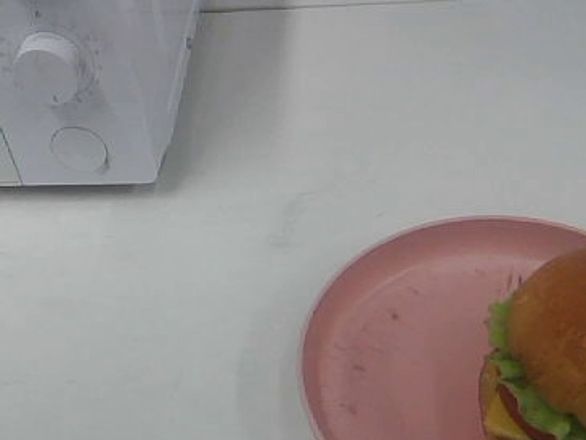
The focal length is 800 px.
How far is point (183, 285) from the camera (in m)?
0.479
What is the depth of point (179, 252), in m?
0.498
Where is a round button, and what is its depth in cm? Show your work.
Location: (77, 146)
Endpoints: (52, 150), (106, 150)
Span in pixels = 106 − 52 = 54 px
True span ≈ 3.4 cm
Distance from the camera = focal length × true span ÷ span in pixels = 800 × 3.4 ÷ 54 = 50.4 cm
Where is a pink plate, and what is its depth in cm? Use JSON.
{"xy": [395, 336], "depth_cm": 43.7}
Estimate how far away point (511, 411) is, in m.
0.353
